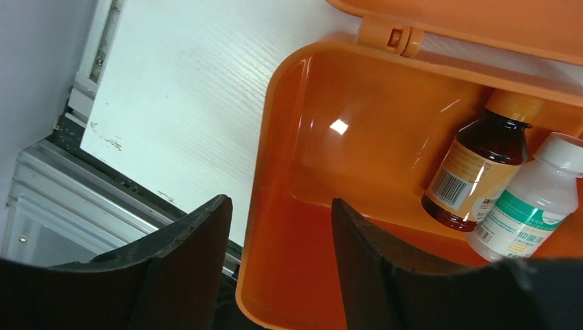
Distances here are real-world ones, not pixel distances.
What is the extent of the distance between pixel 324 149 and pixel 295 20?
0.100 metres

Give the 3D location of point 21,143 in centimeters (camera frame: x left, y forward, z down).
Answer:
(26.5, 29.0, -2.5)

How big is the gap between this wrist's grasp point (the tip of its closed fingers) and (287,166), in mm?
110

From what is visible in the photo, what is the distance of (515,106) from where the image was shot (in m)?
0.180

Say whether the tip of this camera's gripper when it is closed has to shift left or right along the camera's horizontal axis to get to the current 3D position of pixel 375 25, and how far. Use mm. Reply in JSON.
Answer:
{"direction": "right", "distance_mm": 32}

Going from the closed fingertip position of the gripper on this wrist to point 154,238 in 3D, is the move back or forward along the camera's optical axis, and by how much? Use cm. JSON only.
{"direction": "back", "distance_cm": 5.9}

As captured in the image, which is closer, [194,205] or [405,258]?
[405,258]

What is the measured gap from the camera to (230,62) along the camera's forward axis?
227mm

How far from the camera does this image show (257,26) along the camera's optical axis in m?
0.213

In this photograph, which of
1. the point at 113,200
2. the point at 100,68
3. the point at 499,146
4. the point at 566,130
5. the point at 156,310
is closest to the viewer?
the point at 156,310

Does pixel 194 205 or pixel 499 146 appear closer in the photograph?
pixel 499 146

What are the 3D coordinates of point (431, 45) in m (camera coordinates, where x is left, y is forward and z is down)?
(-0.097, 0.202, -0.085)

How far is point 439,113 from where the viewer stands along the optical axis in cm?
22.1

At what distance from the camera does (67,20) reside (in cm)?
23.6

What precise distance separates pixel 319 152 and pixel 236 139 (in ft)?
0.238

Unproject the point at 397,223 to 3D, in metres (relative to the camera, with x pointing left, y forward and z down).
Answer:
(-0.099, 0.273, 0.050)

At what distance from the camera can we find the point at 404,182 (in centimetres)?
25.2

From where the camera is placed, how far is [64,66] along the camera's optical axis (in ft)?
0.869

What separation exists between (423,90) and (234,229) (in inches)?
8.51

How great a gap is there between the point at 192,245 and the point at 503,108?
0.198 meters

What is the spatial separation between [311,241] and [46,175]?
28.7cm

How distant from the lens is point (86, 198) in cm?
31.8

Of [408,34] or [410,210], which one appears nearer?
[408,34]

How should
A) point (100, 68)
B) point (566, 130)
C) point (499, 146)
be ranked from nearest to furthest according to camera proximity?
point (499, 146), point (566, 130), point (100, 68)

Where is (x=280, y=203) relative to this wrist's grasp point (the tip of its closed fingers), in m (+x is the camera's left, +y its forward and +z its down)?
(0.003, 0.107, 0.013)

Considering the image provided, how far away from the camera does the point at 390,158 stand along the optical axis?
9.63 inches
